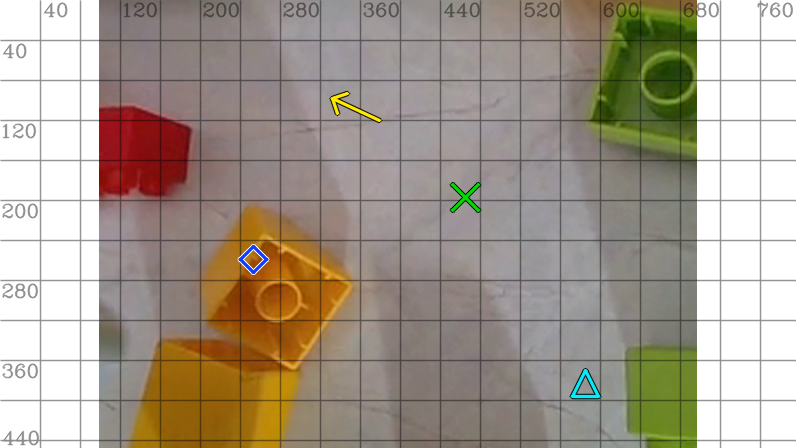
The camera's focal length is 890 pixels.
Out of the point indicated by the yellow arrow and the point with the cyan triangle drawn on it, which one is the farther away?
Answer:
the point indicated by the yellow arrow
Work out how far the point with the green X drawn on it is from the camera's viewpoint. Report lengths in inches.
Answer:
about 10.1 inches
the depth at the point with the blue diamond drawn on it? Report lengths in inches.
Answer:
about 9.9 inches
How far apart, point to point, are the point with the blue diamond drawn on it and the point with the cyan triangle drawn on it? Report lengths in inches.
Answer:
about 3.7 inches
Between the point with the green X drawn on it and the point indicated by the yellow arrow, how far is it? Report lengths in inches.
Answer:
about 2.1 inches
